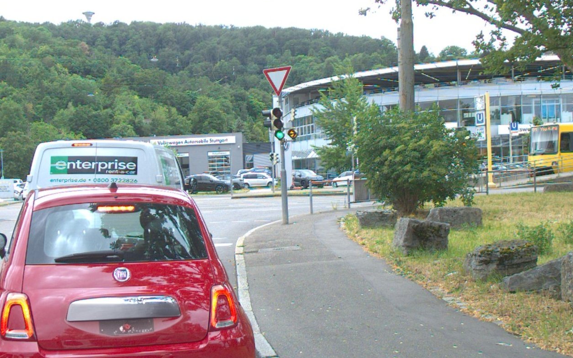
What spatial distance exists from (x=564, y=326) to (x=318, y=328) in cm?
219

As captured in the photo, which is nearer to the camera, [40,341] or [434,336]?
[40,341]

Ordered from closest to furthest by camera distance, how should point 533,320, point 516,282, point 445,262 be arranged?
point 533,320, point 516,282, point 445,262

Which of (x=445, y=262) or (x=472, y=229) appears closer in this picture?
(x=445, y=262)

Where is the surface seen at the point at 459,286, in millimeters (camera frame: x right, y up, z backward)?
(2056, -1222, -8949)

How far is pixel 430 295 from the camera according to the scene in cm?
862

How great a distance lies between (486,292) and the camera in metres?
8.42

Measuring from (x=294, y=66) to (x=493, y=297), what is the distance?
1209 cm

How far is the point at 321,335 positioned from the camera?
683 centimetres

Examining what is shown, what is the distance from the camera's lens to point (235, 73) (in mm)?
40826

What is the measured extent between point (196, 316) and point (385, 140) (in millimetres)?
14974

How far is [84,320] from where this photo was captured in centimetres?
391

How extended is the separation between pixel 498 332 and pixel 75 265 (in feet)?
14.1

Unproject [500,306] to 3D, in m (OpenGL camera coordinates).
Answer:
(2.22, -1.27, -7.87)

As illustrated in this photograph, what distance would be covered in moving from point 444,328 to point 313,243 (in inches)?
275

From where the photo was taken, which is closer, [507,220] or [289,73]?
[507,220]

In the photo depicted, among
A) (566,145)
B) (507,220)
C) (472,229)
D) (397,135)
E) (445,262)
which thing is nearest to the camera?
(445,262)

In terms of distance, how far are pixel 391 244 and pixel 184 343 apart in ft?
29.9

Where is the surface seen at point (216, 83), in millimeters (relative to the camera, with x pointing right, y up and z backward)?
(-3503, 4546, -36726)

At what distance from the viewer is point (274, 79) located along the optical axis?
1988 centimetres

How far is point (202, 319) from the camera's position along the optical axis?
13.3ft

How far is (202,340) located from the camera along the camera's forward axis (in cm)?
404

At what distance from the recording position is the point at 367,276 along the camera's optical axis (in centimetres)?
1006
